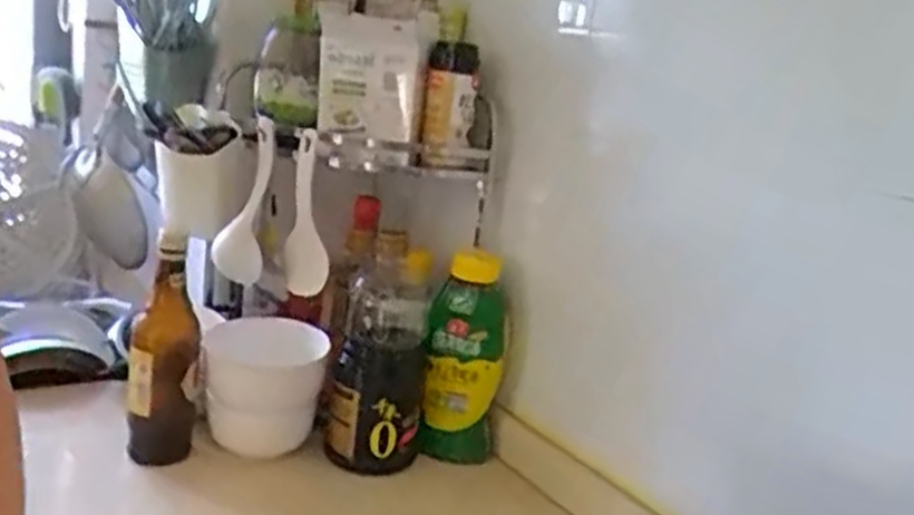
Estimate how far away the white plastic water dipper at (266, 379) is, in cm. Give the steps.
Opposite edges: (266, 317), (266, 459)
Physical size ≈ 16.3 cm
Size in the image = 459 − 317 = 142 px
Focal length ≈ 860 px
Distance from the camera = focal length × physical size / size in the image = 860 × 16.3 / 142 = 98.7 cm
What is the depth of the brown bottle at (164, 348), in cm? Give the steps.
Opposite edges: (172, 232), (156, 466)
Physical size ≈ 24.0 cm
Size in the image = √((172 − 156)² + (466 − 232)²) = 235 px
Distance from the camera = focal length × physical size / size in the image = 860 × 24.0 / 235 = 87.8 cm
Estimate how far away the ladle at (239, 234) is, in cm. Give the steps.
Opposite edges: (258, 116), (240, 284)
Physical size ≈ 19.0 cm
Size in the image = √((258 − 240)² + (284 − 116)²) = 169 px
Distance from the camera = focal length × physical size / size in the image = 860 × 19.0 / 169 = 96.7 cm
